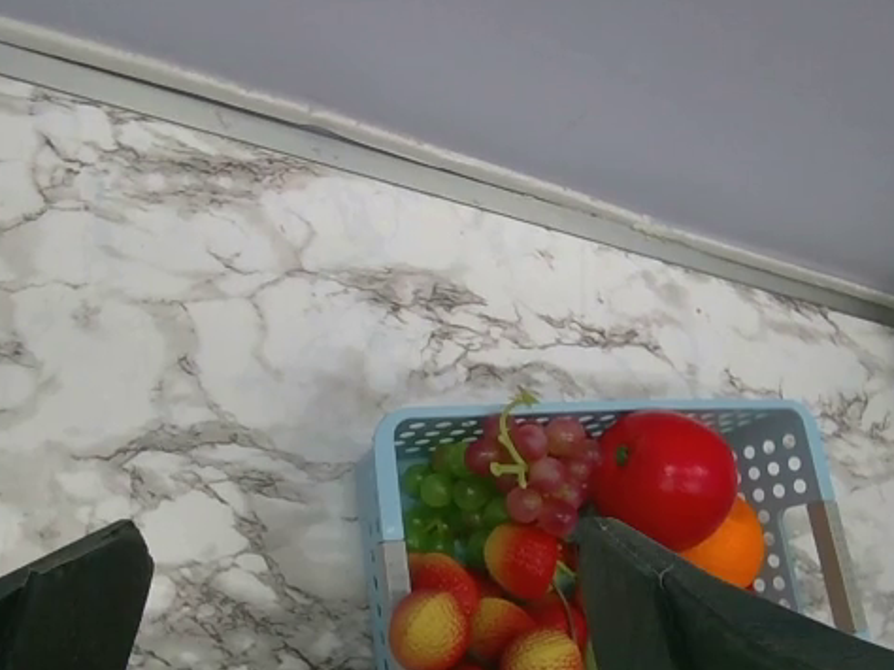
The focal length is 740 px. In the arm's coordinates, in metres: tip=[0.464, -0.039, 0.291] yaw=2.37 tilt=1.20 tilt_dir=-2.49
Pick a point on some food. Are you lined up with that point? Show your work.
Food: at (430, 625)
Going straight down, the gripper lands at: (206, 619)
Offset right in the picture ≈ 0.078 m
Offset up in the picture ≈ -0.010 m
Picture right, in the arm's axes = (cos(yaw), sin(yaw)) = (cos(2.37), sin(2.37)) = (-0.717, 0.697)
Picture up, in the arm's axes = (-sin(yaw), cos(yaw)) = (-0.697, -0.717)
Move = offset right × picture right + offset up × picture up = 0.078 × (-0.717, 0.697) + (-0.010) × (-0.697, -0.717) = (-0.049, 0.062) m
Target = tip + move = (0.464, -0.039) + (-0.049, 0.062) = (0.415, 0.023) m
Distance to move = √((-0.049)² + 0.062²) = 0.079 m
Lined up (within 0.02 m)? 0.079 ≥ 0.02, so no
